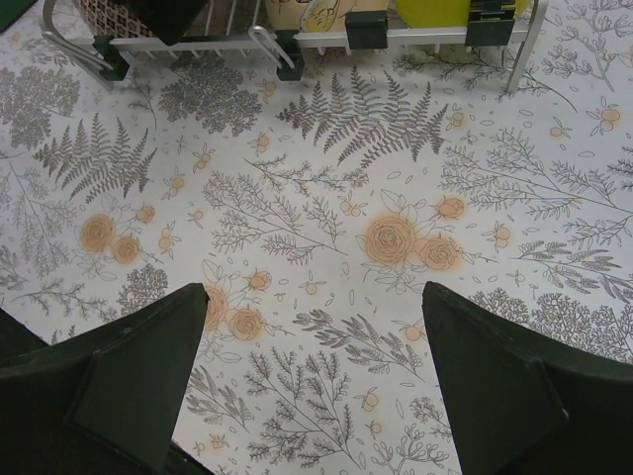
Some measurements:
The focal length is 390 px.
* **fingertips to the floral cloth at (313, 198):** 21 centimetres
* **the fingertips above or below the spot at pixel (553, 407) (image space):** above
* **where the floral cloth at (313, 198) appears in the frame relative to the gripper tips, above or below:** above
